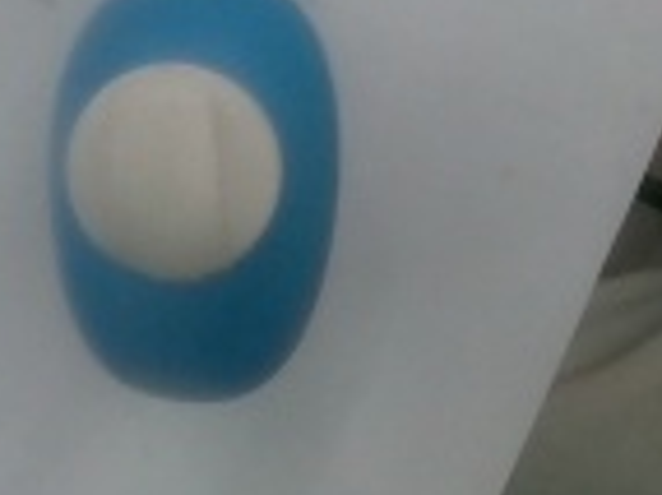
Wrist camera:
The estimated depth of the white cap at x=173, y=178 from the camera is 6in.
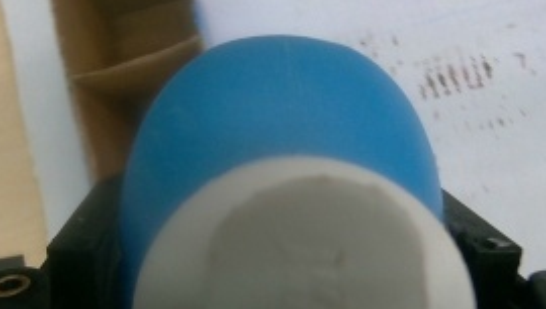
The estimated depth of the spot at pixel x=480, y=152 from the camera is 18in.
